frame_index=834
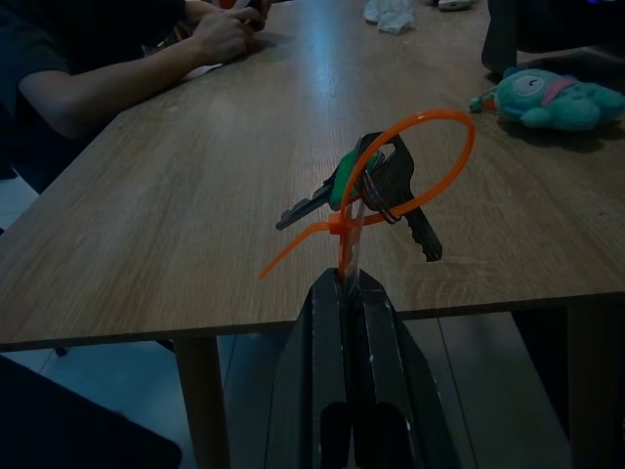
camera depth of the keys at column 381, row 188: 0.099 meters
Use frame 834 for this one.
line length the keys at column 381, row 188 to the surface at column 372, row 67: 0.532 meters
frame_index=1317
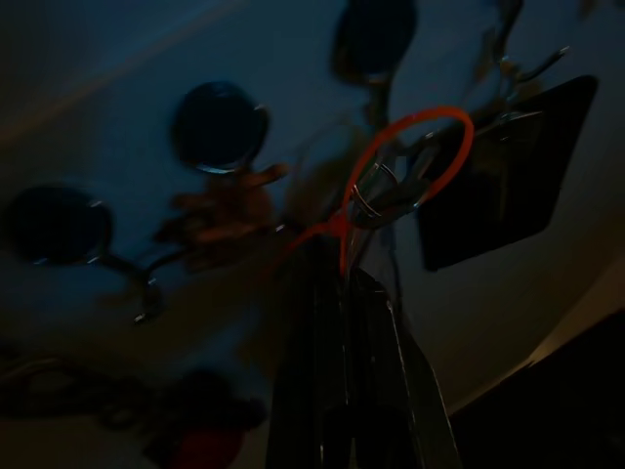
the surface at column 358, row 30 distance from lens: 0.089 meters
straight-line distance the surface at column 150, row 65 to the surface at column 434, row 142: 0.079 meters
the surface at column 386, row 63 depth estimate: 0.097 meters
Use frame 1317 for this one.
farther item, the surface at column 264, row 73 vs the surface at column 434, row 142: the surface at column 434, row 142
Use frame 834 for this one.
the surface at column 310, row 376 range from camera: 0.073 meters
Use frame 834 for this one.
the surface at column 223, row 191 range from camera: 0.374 meters
